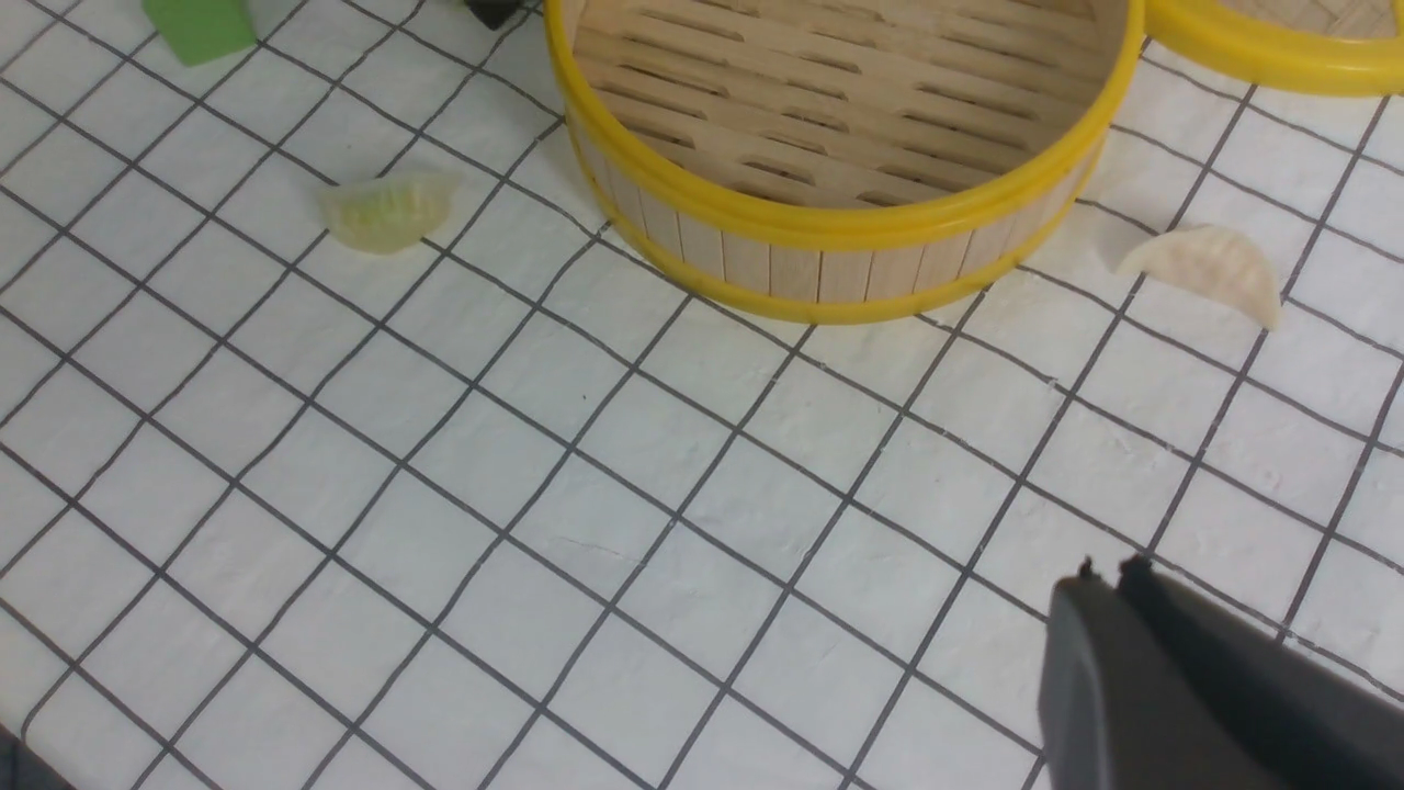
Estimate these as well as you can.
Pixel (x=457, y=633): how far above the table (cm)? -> 0 cm
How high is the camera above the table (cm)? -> 34 cm
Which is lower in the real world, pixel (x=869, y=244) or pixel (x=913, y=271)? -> pixel (x=913, y=271)
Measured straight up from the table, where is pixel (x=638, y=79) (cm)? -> 3 cm
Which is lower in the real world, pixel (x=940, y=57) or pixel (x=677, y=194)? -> pixel (x=940, y=57)
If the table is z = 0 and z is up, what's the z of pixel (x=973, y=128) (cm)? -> 3 cm
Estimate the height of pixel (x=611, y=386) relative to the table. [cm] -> 0 cm
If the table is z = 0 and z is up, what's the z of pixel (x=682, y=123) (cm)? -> 3 cm
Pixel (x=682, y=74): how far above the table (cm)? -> 3 cm
